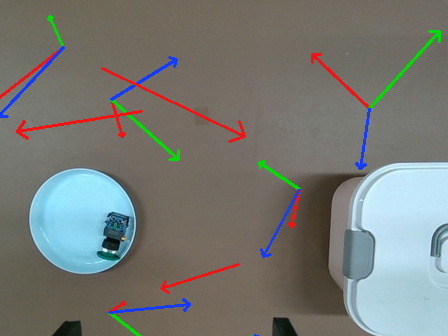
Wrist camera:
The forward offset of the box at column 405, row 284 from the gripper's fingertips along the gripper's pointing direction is 0.26 m.
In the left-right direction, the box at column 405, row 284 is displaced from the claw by 0.28 m right.
